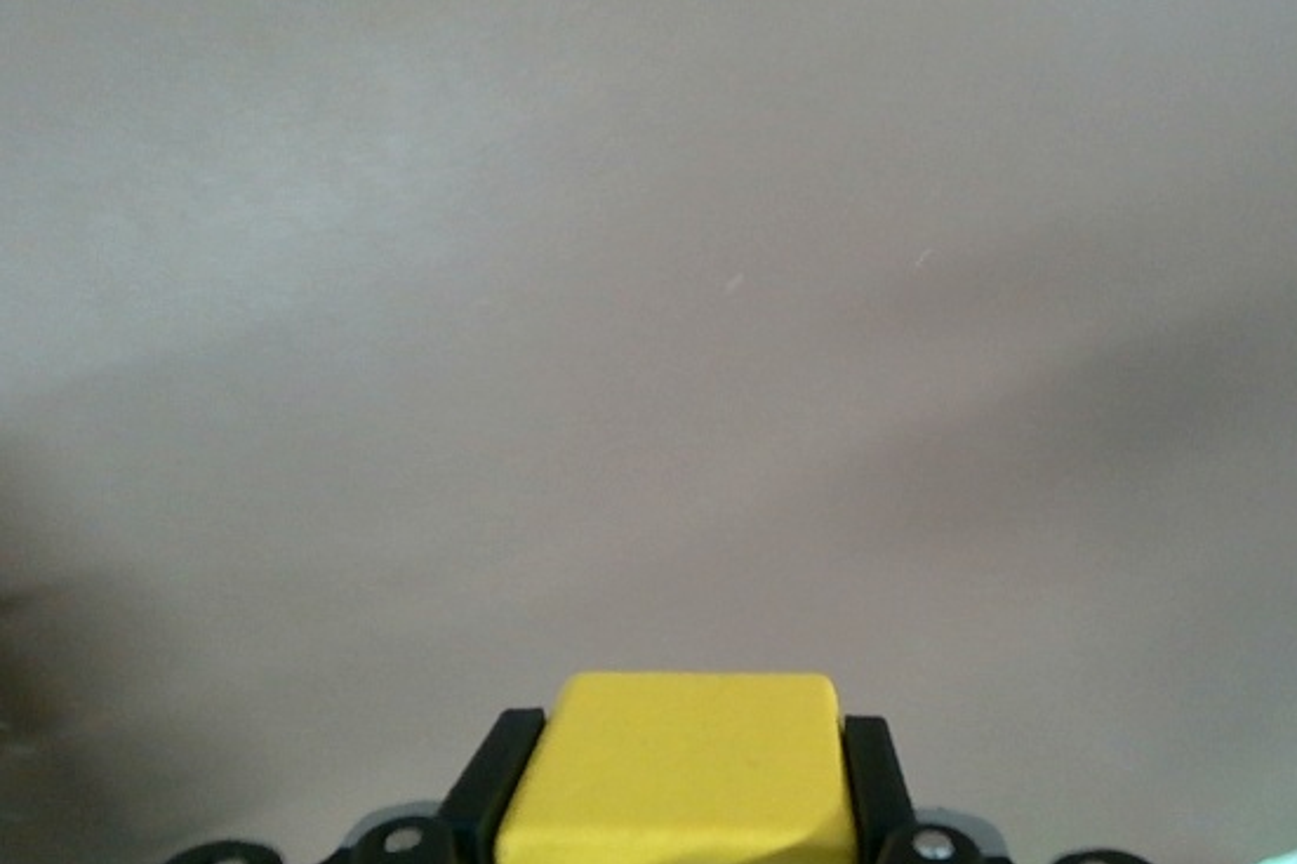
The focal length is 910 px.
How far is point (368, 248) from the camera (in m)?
0.460
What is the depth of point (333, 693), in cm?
52.6
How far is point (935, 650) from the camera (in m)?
0.535
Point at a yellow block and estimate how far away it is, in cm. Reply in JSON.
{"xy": [676, 843], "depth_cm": 12.4}
